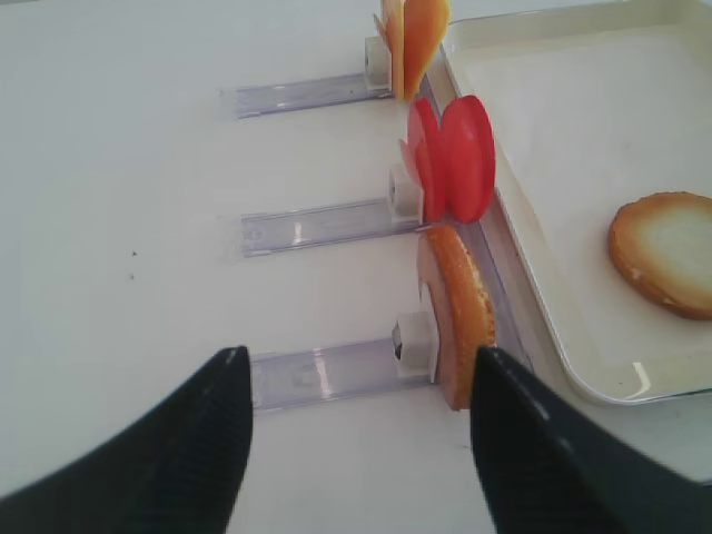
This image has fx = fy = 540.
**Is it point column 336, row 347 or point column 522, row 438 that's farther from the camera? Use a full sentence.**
Looking at point column 336, row 347 and point column 522, row 438, the one further back is point column 336, row 347.

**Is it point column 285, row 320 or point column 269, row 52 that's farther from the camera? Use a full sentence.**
Looking at point column 285, row 320 and point column 269, row 52, the one further back is point column 269, row 52.

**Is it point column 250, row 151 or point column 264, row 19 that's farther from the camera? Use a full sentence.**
Looking at point column 250, row 151 and point column 264, row 19, the one further back is point column 264, row 19.

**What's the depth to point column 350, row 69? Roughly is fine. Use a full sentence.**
In this image, the depth of point column 350, row 69 is roughly 21 in.

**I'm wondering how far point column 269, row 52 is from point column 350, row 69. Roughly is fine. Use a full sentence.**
Point column 350, row 69 and point column 269, row 52 sit about 3 in from each other.

